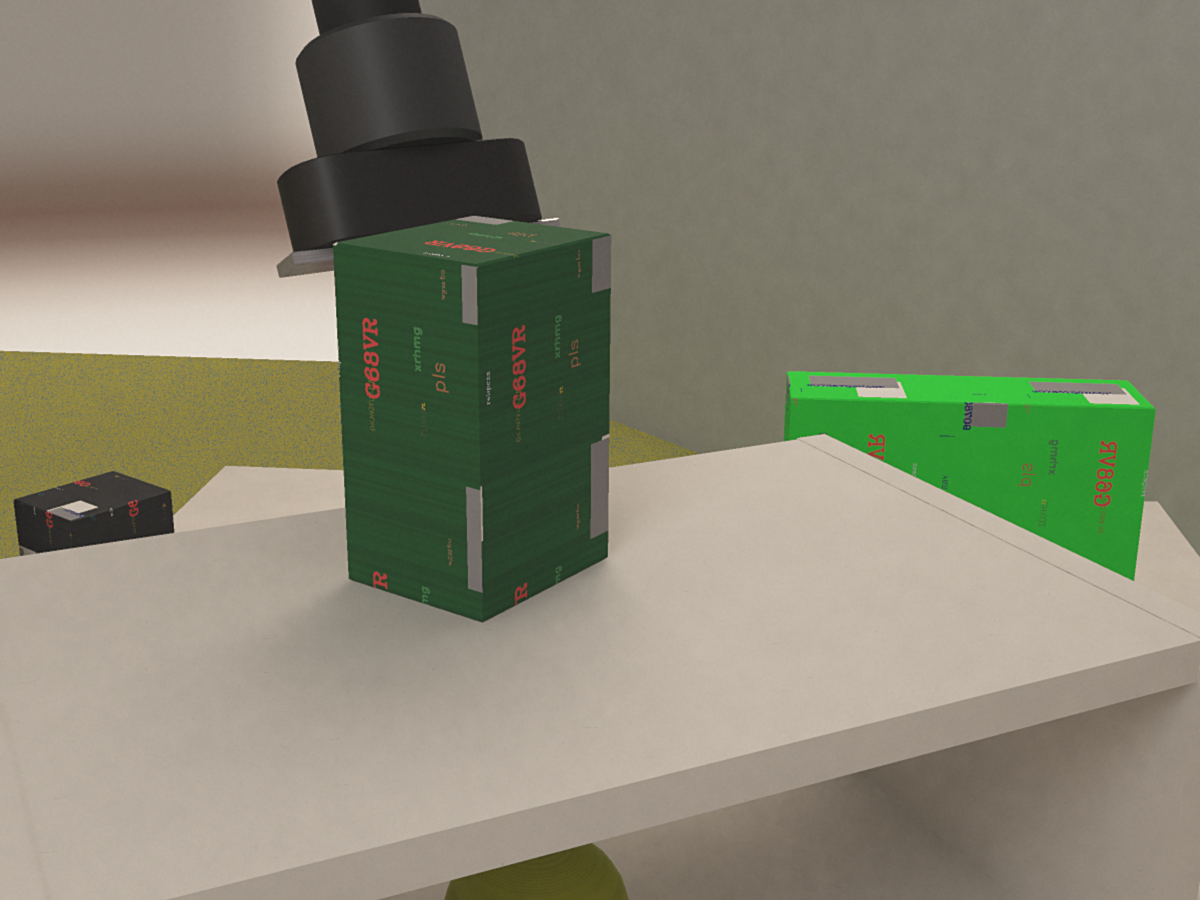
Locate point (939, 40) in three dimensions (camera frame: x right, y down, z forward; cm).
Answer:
(83.1, -100.2, 368.7)

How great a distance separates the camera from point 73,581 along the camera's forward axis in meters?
0.549

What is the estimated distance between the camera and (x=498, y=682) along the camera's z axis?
475 mm

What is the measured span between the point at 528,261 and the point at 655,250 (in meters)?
4.246

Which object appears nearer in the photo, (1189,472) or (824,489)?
(824,489)

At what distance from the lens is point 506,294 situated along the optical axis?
49.3 centimetres

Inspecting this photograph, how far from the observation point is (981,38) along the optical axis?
141.24 inches

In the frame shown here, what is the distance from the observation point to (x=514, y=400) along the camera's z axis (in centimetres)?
50.8

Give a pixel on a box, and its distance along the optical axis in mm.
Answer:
[474, 409], 494 mm

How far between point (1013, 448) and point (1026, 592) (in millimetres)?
285

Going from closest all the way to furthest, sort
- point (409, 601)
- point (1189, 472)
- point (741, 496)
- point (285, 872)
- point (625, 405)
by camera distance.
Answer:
point (285, 872), point (409, 601), point (741, 496), point (1189, 472), point (625, 405)

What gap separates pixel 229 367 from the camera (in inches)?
222.89

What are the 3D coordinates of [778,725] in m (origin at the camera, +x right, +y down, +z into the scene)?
(0.053, 0.082, 0.450)

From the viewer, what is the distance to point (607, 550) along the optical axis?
0.573 m

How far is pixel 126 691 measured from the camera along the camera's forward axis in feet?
1.533

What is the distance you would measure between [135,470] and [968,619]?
4270mm

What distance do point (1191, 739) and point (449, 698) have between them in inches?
10.16
